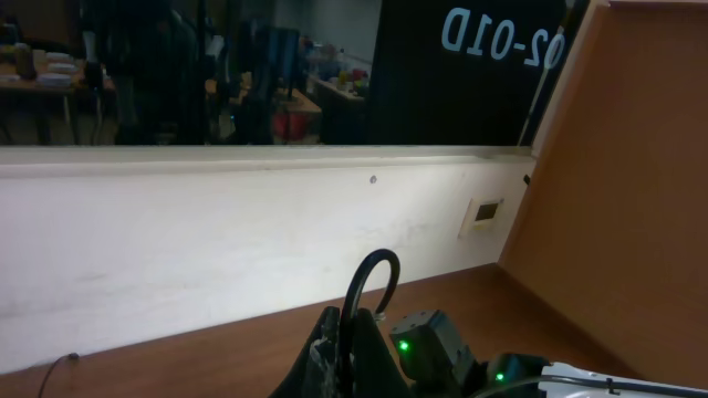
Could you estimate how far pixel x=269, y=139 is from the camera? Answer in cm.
69.7 cm.
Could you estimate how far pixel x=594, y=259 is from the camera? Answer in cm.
93.2 cm.
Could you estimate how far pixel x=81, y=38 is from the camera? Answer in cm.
50.5 cm.
